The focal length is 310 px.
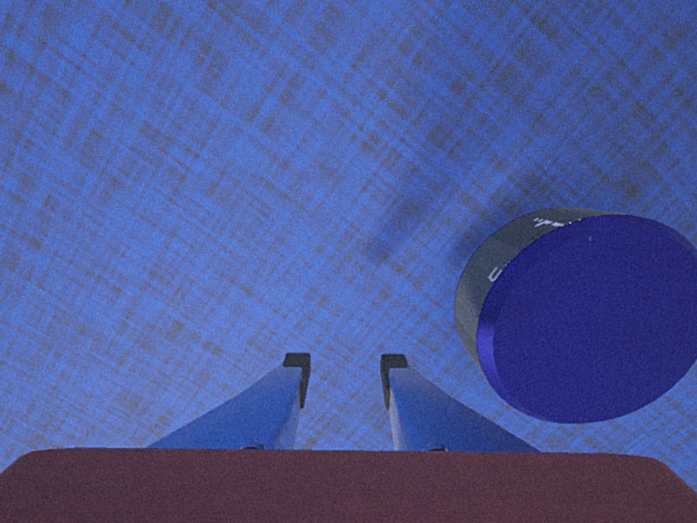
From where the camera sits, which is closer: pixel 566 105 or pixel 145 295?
pixel 566 105

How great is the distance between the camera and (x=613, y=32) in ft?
0.382

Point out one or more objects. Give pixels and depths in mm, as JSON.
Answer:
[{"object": "can", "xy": [581, 313], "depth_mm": 109}]

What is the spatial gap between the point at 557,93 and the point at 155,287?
0.190 m

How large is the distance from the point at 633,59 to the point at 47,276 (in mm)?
263

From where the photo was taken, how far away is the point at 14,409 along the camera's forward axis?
162mm

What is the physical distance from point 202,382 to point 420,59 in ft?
0.582

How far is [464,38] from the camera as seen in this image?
11.7cm

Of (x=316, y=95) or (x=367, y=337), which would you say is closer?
(x=316, y=95)

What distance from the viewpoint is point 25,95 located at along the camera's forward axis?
0.123 m

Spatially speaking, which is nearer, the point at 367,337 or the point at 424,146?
the point at 424,146

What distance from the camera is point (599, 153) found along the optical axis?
12.8 centimetres

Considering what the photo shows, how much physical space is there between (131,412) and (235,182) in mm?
135

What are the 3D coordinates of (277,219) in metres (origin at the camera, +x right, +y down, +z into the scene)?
(-0.031, -0.018, 0.136)

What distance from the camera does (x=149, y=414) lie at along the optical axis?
0.535ft

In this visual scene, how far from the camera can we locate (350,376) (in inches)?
6.16

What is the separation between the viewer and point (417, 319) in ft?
0.486

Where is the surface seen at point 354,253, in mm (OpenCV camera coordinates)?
(3, -4, 139)
